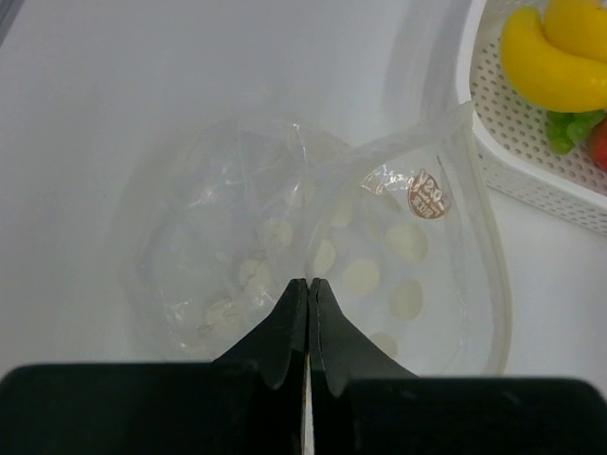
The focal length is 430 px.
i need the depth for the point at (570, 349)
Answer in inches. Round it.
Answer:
15 in
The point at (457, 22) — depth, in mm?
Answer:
454 mm
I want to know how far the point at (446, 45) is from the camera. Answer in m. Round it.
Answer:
0.45 m
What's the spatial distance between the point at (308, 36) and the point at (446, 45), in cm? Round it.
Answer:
14 cm
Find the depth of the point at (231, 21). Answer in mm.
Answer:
422 mm
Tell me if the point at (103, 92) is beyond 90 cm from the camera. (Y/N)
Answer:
N
